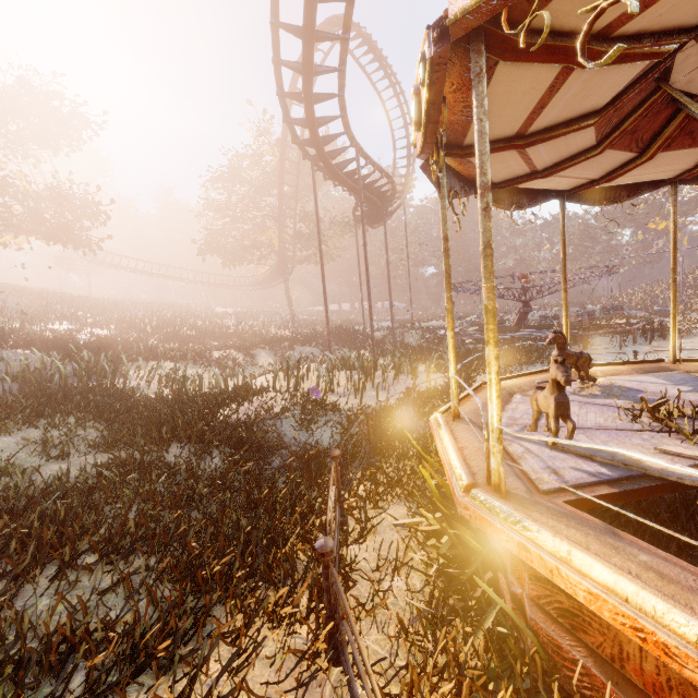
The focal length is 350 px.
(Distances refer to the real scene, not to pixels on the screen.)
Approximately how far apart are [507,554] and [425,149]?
4.04 meters

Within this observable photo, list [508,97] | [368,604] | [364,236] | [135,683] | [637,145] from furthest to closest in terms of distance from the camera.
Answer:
[364,236], [637,145], [368,604], [508,97], [135,683]

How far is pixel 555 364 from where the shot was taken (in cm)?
328

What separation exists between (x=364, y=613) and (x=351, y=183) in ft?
52.2

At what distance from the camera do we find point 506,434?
4168 millimetres

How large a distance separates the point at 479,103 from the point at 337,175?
13.5 meters

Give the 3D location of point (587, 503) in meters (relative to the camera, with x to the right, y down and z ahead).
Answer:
(1.97, 1.27, 2.88)

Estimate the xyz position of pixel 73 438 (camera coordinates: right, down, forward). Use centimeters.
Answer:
(-585, 191, 741)

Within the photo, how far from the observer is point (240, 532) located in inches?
188

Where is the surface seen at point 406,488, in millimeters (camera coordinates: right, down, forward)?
(1071, 2601, 6527)

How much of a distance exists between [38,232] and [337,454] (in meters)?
25.4

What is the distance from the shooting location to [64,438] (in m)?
7.37

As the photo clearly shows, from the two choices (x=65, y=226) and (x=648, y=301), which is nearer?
(x=65, y=226)

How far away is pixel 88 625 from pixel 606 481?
14.6ft

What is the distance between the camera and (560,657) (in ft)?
8.61

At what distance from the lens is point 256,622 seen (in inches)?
132

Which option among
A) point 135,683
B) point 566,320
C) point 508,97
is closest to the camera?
point 135,683

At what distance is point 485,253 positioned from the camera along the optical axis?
103 inches

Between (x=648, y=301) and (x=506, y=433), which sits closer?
(x=506, y=433)

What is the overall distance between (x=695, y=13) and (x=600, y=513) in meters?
5.72

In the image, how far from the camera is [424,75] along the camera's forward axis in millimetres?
2850

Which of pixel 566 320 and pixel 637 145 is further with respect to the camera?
pixel 566 320

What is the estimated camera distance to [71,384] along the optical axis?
10.6m
